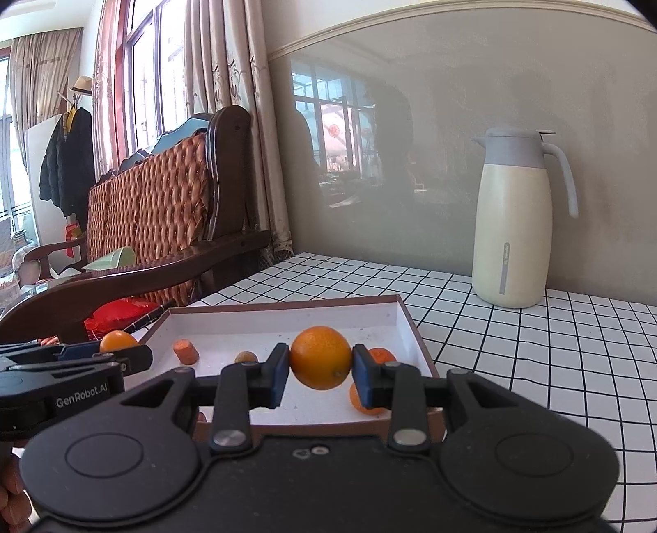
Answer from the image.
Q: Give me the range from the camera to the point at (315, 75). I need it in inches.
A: 24.3in
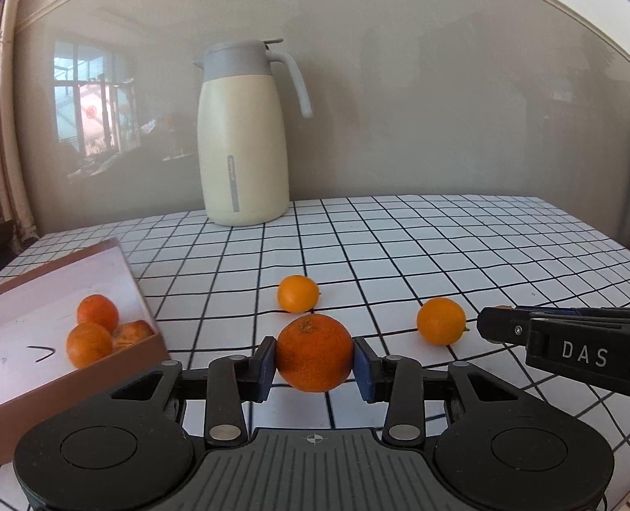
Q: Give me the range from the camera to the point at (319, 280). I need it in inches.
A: 11.6in
